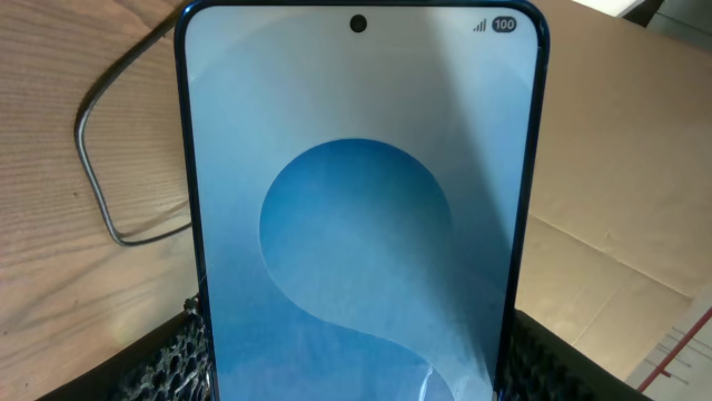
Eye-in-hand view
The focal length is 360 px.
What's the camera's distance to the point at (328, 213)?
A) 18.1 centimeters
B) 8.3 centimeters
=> B
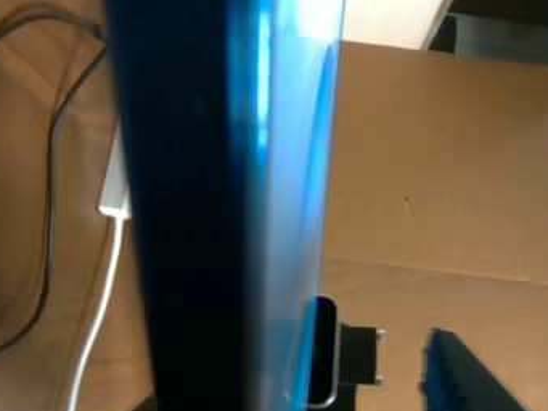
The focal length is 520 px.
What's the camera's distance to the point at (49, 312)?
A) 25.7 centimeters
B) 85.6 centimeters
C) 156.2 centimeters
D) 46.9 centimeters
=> D
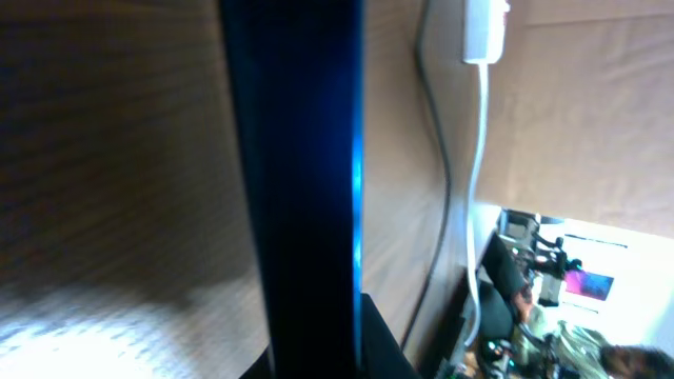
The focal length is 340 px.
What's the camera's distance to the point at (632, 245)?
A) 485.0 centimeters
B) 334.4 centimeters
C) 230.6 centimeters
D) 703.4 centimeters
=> C
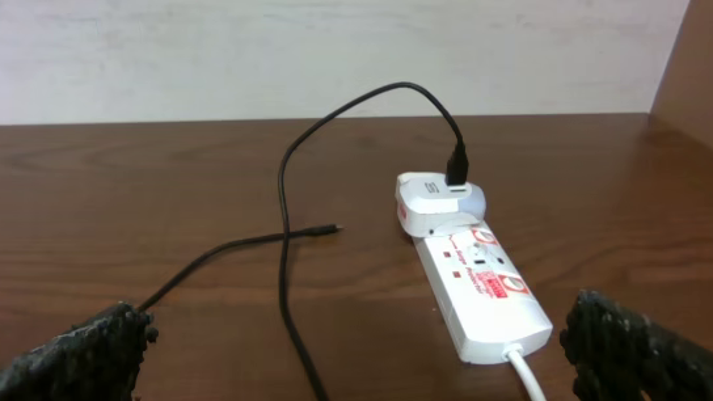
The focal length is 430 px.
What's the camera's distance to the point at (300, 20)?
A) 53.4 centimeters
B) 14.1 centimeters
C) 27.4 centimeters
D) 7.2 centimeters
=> A
